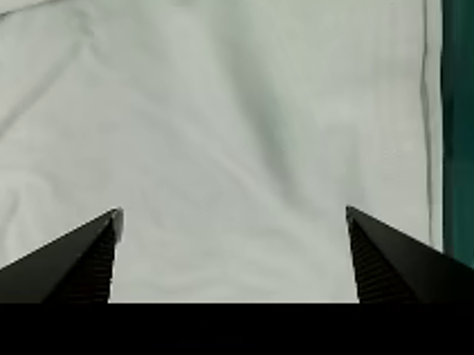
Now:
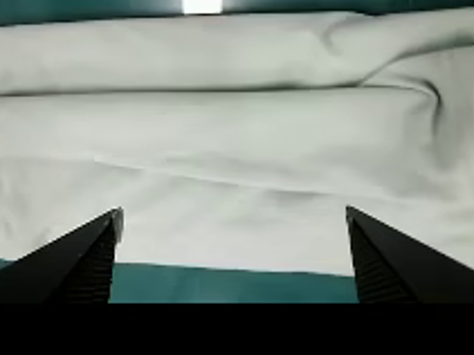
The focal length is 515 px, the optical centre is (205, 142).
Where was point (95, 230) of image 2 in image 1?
on the gripper
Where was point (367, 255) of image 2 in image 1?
on the gripper
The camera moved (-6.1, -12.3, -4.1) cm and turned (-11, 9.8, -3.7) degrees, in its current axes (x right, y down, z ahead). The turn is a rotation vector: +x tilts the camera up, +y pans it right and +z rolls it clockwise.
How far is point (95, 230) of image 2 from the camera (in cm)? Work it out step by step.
Same point in image 1: it moves with the camera, so can't triangulate
Depth by eye ≈ 14.6 cm
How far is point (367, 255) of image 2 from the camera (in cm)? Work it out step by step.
Same point in image 1: it moves with the camera, so can't triangulate
Depth by eye ≈ 14.5 cm
